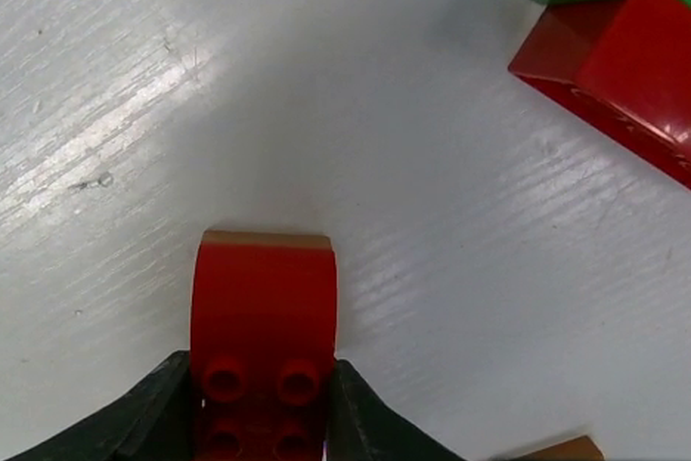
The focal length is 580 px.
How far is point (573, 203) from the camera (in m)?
0.14
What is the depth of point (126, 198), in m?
0.14
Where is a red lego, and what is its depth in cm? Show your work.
Position in the image: (265, 285)
Opposite edges: (191, 351), (332, 357)
Apparent size = √((332 − 191)² + (357 − 351)²) = 141 px
True size ≈ 3.1 cm
Depth = focal length × true size / apparent size = 580 × 3.1 / 141 = 12.8 cm
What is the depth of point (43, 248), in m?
0.14
